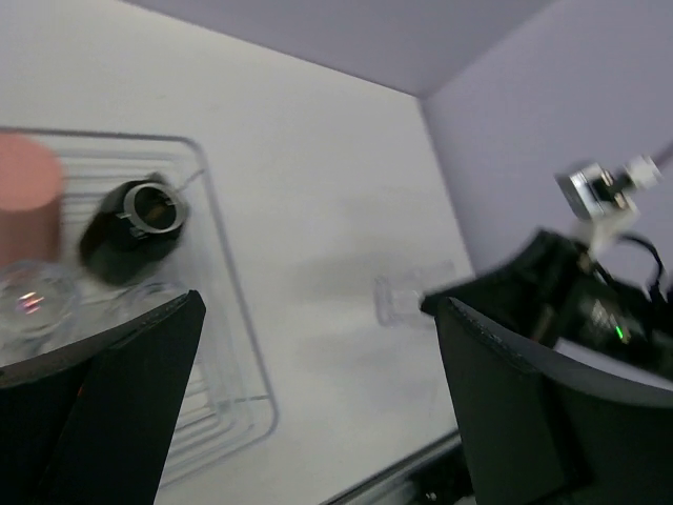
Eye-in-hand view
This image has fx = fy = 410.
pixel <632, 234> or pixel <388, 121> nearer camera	pixel <632, 234>
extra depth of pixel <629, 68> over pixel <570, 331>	15 inches
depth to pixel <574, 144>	30 inches
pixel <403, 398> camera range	25 inches
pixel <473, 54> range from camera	34 inches
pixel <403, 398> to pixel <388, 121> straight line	21 inches
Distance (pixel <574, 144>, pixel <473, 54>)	11 inches
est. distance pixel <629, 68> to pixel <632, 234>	11 inches
